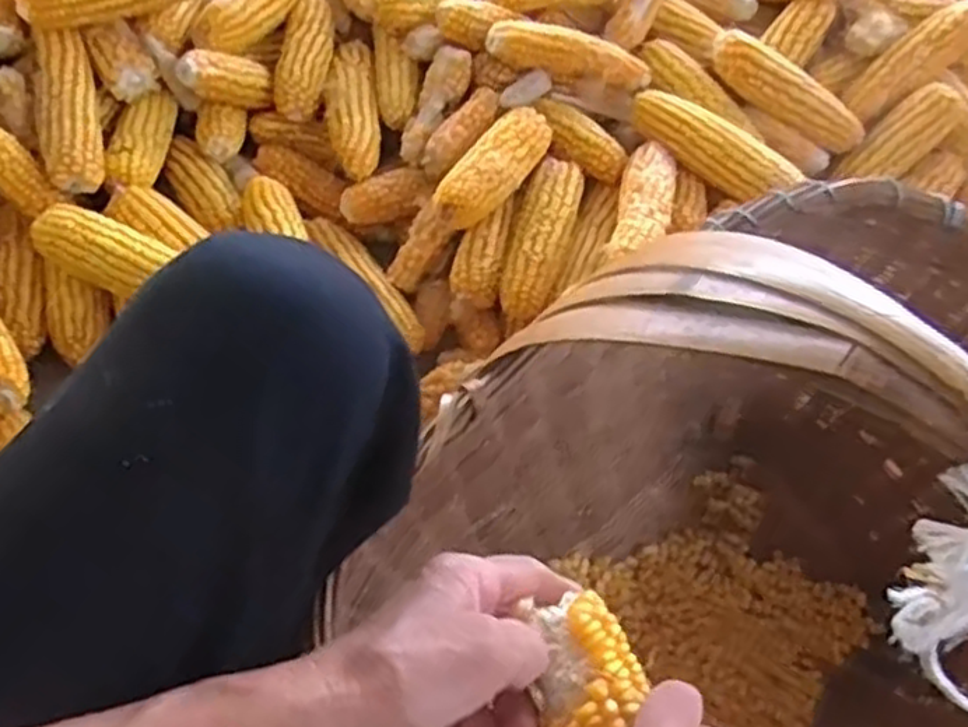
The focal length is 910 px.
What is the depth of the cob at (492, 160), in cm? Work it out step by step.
Edge pixels: (547, 120), (451, 225)
Real size ≈ 12.8 cm
Size in pixels = √((547 - 451)² + (225 - 120)²) = 142 px
Distance = focal length × real size / size in pixels = 910 × 12.8 / 142 = 82.0 cm
